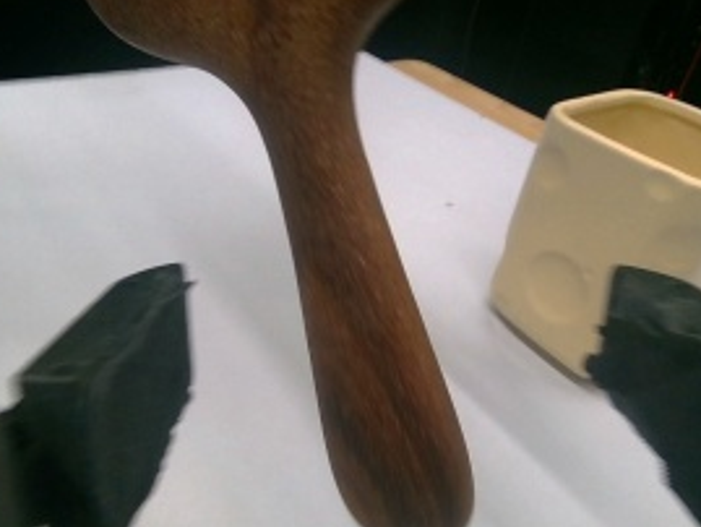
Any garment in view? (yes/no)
No
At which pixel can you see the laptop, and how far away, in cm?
Not found
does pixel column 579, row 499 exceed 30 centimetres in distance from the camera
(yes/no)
No
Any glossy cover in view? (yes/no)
No
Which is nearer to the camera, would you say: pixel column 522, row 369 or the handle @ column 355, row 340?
handle @ column 355, row 340
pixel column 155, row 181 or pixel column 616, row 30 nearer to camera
pixel column 155, row 181
